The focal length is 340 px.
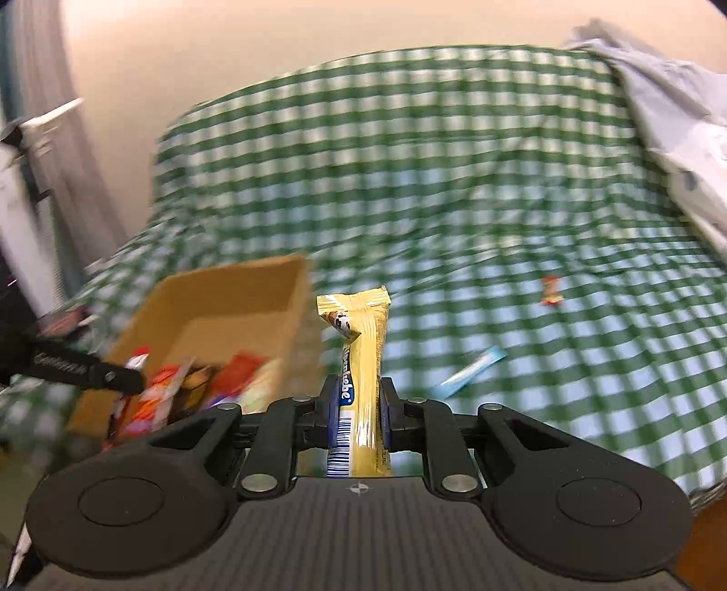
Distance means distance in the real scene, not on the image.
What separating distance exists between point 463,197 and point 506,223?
0.349 ft

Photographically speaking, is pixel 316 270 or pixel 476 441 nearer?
pixel 476 441

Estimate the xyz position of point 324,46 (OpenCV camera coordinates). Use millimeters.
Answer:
(-90, -652, 677)

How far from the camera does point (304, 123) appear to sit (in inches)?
25.83

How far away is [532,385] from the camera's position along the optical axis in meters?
0.384

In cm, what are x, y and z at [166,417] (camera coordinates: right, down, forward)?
(-25.6, 14.9, 38.0)

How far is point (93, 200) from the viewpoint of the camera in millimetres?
843

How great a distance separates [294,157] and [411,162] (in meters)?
0.253

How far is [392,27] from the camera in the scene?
2.097ft

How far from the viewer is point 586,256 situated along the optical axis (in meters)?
0.567

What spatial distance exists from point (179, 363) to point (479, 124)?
73.6 cm

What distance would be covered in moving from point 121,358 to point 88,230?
739 mm

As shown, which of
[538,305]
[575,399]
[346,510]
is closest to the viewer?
[346,510]

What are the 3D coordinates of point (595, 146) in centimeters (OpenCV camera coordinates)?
(54.7, -36.7, 59.0)

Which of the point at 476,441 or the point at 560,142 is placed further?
the point at 560,142

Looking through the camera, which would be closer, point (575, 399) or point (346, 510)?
point (346, 510)

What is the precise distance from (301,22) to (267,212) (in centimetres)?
52.2

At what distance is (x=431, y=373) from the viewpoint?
442 millimetres

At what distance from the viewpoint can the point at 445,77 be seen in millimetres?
590

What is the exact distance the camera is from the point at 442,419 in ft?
0.283

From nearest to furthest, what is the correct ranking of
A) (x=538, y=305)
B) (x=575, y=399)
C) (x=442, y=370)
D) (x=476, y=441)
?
1. (x=476, y=441)
2. (x=575, y=399)
3. (x=442, y=370)
4. (x=538, y=305)

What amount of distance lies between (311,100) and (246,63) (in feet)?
0.943

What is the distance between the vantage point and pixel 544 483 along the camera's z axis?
52 mm
